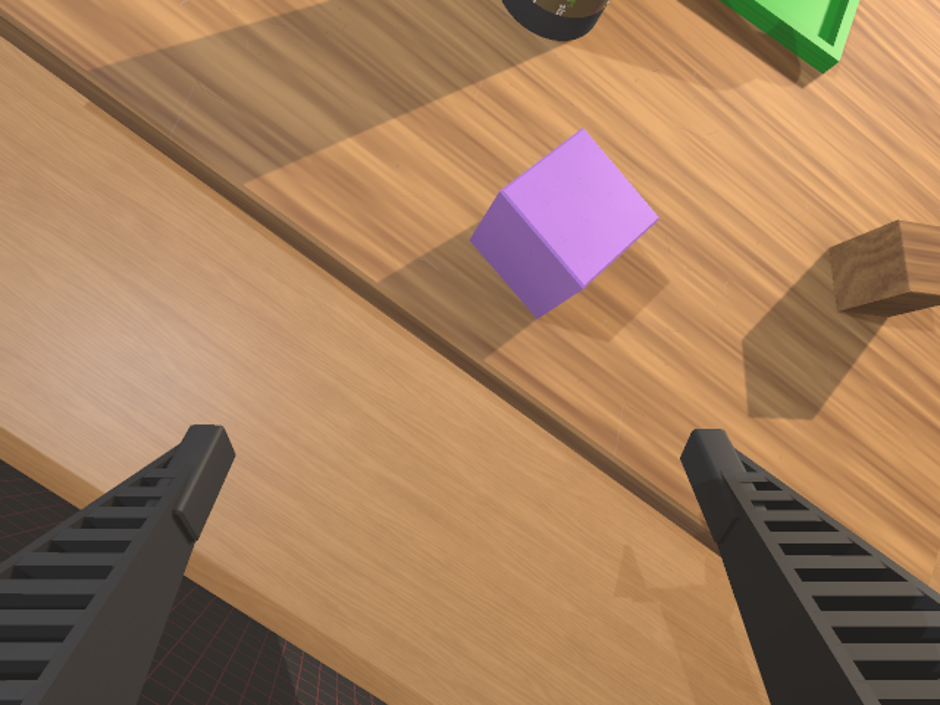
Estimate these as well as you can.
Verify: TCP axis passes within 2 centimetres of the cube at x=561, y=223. No
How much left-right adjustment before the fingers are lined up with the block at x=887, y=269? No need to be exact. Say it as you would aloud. Right: twenty-one centimetres
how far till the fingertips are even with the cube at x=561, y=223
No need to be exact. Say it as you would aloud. Eleven centimetres
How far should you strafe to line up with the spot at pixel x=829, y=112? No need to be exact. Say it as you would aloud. Right: twenty-two centimetres
